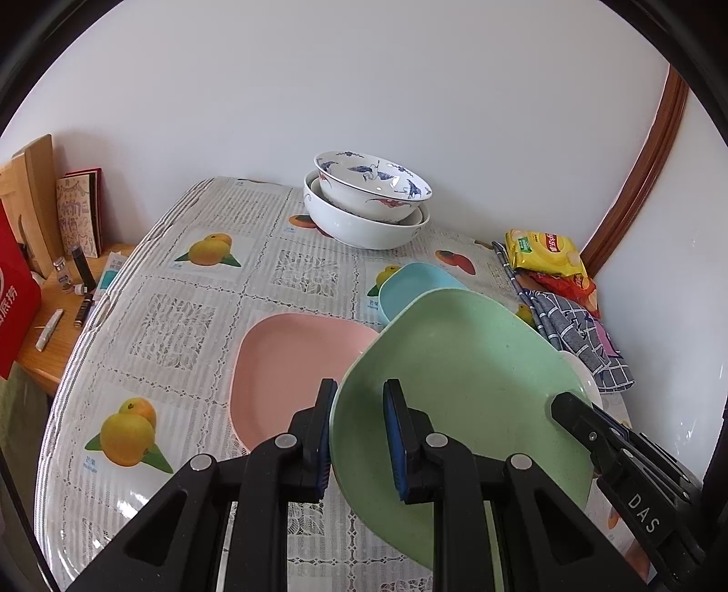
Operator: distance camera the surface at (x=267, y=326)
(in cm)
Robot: Approximately 24.6 centimetres
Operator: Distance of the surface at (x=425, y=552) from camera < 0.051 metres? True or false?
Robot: False
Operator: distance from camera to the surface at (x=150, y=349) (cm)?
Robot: Approximately 21.0 centimetres
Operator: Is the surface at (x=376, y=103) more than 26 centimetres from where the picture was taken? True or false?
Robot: True
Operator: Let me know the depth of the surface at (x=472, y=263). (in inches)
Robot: Approximately 19.2 inches
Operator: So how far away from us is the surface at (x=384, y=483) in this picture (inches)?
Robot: Approximately 4.0 inches
